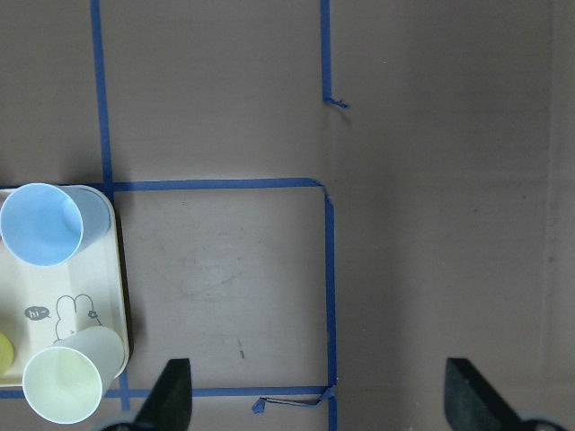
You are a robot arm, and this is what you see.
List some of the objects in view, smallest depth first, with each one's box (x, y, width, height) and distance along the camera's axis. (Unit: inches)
1. light blue cup: [0, 183, 111, 84]; 16.8 in
2. yellow cup: [0, 332, 14, 44]; 18.2 in
3. white tray: [0, 186, 129, 201]; 18.6 in

